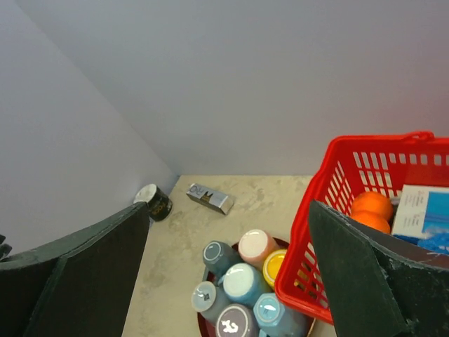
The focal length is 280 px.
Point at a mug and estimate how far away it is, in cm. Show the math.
Pixel: (209, 300)
Edges: (200, 312), (218, 287)
Span in pixels = √((218 − 200)² + (312 − 287)²) = 31 px
Real span ≈ 6.3 cm
Depth = focal length × real span / span in pixels = 280 × 6.3 / 31 = 56.9 cm
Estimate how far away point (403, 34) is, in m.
0.435
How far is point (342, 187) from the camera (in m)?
0.537
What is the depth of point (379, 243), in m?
0.085
